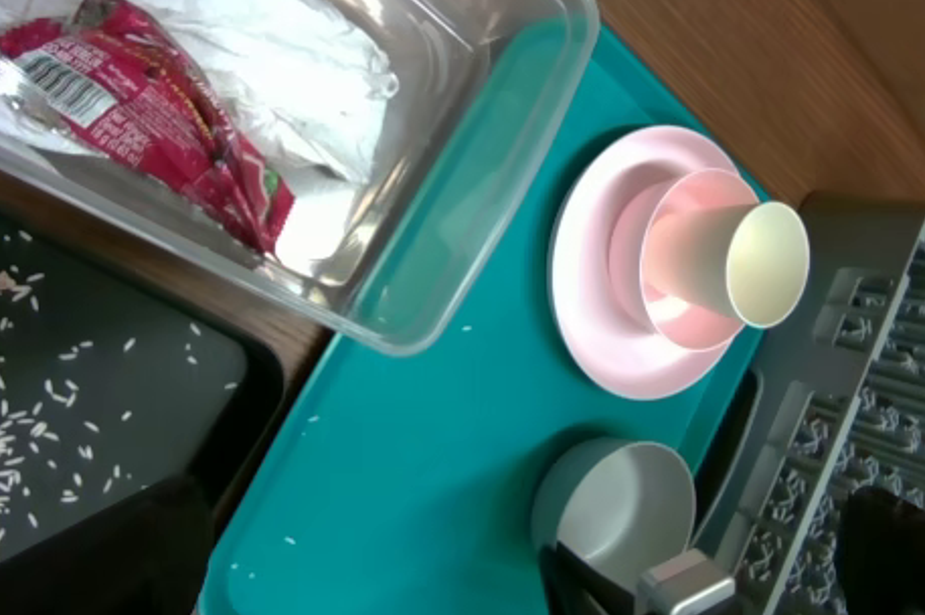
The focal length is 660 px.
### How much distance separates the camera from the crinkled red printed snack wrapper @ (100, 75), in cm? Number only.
24.2

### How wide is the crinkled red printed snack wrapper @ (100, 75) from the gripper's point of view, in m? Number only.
0.051

